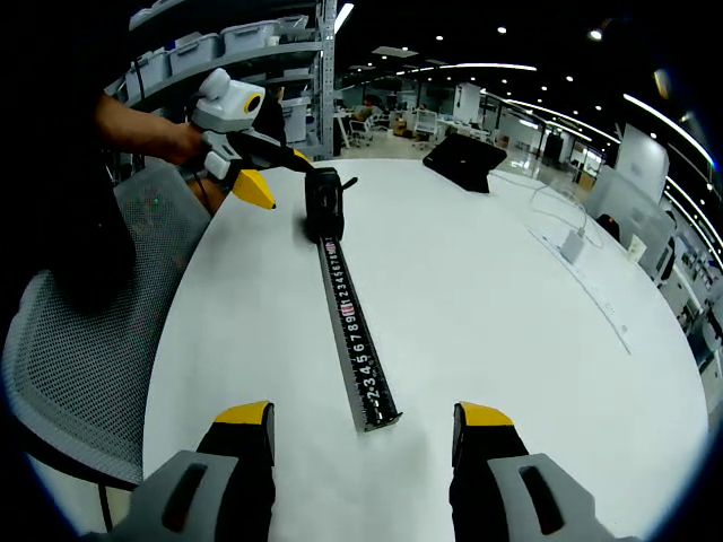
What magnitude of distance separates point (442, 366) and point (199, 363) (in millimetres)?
214

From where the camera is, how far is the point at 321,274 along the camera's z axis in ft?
0.85

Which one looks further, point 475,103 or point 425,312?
point 475,103

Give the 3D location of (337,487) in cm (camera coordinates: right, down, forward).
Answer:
(-1.8, 13.2, 11.6)

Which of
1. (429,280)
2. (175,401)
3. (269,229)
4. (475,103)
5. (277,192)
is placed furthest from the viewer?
(475,103)

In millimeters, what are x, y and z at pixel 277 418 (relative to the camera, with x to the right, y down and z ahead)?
(-64, 96, 148)

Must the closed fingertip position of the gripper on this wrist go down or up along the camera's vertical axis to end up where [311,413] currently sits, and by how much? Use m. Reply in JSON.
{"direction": "down", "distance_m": 0.030}

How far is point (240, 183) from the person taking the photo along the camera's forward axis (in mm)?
179

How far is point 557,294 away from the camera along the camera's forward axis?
0.847ft

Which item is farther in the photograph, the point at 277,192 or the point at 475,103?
the point at 475,103

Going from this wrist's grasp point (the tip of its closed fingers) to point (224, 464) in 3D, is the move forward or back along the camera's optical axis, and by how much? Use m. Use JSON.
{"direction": "back", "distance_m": 0.075}

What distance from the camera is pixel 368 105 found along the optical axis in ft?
13.41

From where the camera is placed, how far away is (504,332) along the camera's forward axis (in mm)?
212

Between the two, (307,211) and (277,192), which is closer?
(307,211)

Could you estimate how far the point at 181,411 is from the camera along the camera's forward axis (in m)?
0.13

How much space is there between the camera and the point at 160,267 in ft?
0.81

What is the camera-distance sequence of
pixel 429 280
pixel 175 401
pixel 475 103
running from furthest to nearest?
1. pixel 475 103
2. pixel 429 280
3. pixel 175 401

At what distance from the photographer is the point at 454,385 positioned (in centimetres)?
17.3

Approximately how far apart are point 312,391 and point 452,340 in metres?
0.13

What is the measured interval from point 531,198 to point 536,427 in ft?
2.16

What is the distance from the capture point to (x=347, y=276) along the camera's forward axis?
242 mm

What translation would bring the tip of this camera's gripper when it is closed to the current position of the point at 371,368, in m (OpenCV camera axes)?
(0.001, -0.001, 0.046)

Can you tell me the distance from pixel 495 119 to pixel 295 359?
20.132 ft

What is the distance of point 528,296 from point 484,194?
1.111ft

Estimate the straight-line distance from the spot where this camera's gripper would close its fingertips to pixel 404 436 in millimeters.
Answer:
54

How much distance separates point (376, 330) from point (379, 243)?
13.6cm

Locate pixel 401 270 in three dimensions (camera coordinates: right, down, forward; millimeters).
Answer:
(42, -19, 270)
